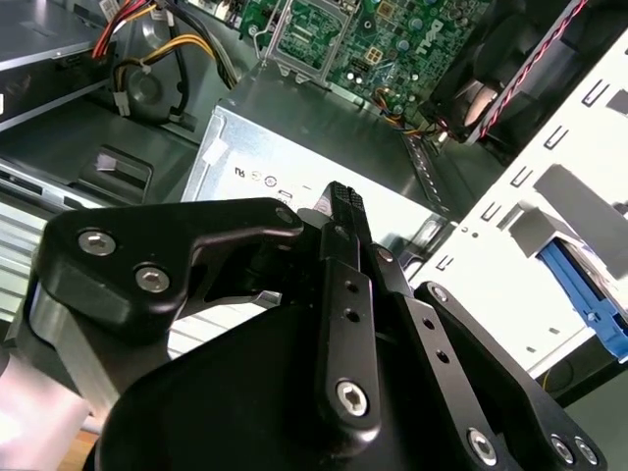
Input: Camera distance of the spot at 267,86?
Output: 25.1 cm
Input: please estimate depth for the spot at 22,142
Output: 24.7 cm
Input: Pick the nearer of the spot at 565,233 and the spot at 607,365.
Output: the spot at 565,233
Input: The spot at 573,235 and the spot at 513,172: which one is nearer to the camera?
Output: the spot at 513,172
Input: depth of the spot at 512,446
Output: 8.4 cm
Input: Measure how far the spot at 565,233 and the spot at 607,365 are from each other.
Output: 177.1 cm
